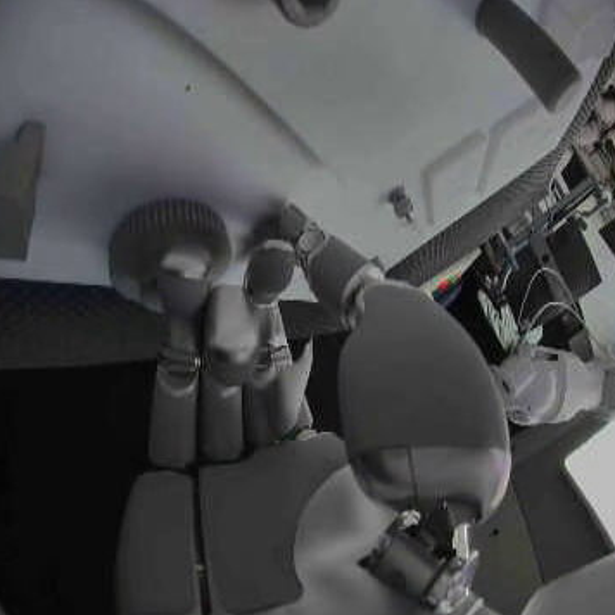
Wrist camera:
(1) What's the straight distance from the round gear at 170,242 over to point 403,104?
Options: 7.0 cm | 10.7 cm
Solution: 10.7 cm
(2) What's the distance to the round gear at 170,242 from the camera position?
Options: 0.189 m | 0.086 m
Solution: 0.086 m
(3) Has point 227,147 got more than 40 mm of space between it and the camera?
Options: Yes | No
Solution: Yes
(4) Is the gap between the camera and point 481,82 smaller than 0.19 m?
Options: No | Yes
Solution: Yes
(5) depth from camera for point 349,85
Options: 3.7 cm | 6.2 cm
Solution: 6.2 cm
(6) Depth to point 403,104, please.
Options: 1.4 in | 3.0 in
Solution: 3.0 in
